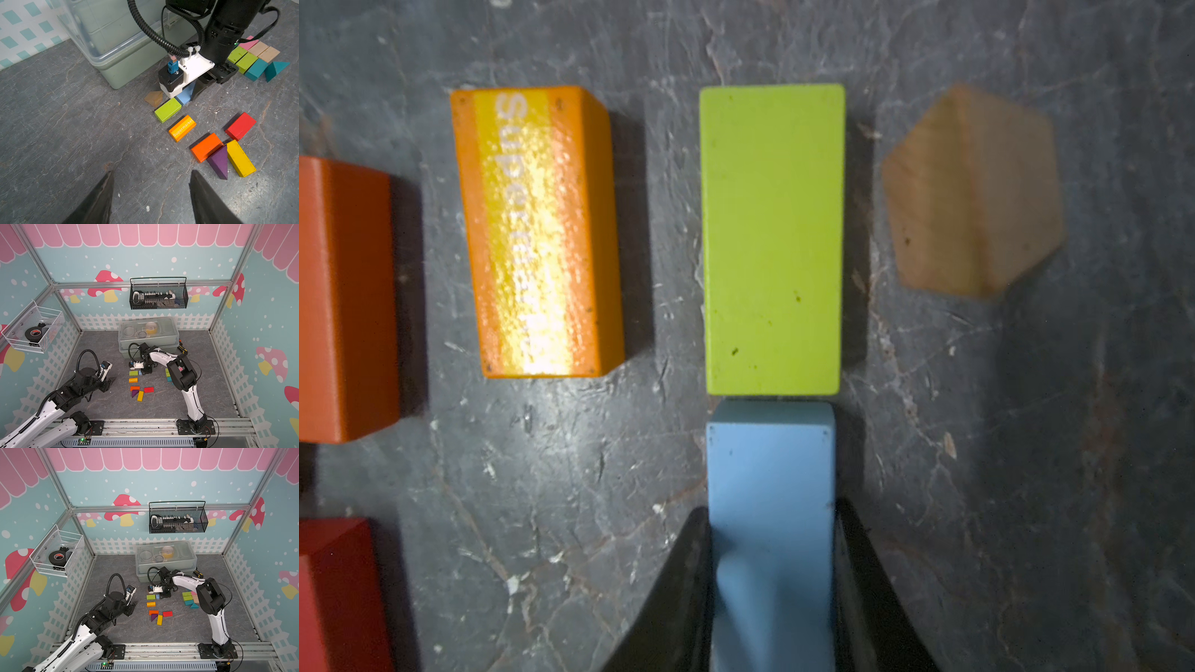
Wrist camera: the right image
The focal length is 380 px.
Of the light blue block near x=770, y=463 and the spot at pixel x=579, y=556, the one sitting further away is the spot at pixel x=579, y=556.
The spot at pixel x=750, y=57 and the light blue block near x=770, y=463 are 8.6 cm apart.
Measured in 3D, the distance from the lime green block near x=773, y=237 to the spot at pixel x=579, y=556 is 9.7 cm.
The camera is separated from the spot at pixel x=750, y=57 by 8.6 cm.
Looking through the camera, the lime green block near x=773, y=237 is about 7.7 cm away.
